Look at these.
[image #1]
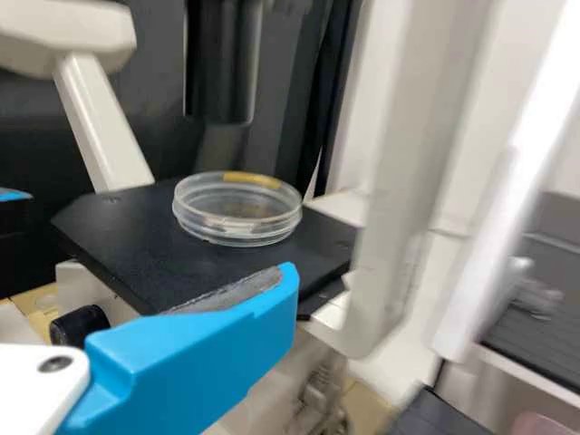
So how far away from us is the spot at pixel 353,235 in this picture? 31.3 cm
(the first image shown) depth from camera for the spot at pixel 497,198 21.8 cm
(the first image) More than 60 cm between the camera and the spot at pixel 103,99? no
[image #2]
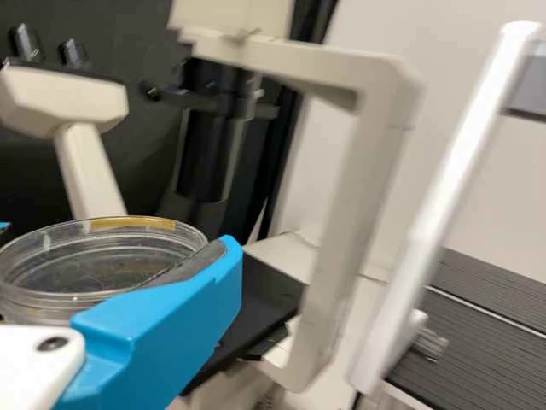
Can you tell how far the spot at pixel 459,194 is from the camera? 28.4 cm
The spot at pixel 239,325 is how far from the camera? 29.6 cm
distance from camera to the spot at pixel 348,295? 26.6 cm
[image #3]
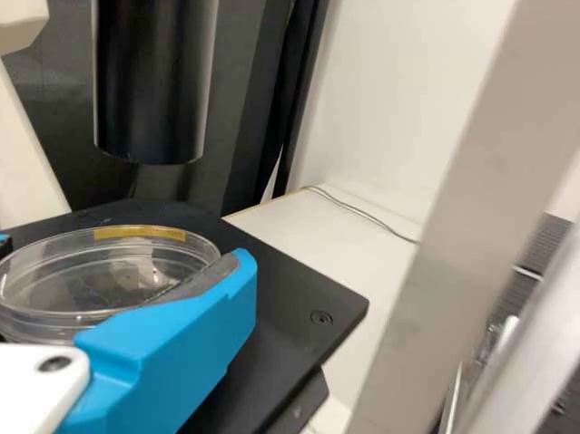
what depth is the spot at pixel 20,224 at 23.8 cm
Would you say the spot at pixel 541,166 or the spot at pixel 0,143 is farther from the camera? the spot at pixel 0,143
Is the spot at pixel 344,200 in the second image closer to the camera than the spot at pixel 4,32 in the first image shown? yes
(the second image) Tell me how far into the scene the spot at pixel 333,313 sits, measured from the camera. 25.3 cm
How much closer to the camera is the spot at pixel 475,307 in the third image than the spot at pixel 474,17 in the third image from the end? 6.2 cm
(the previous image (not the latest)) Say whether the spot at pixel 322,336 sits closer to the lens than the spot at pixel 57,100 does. yes
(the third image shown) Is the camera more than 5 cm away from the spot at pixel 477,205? yes
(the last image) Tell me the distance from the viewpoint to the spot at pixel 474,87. 66.5 cm
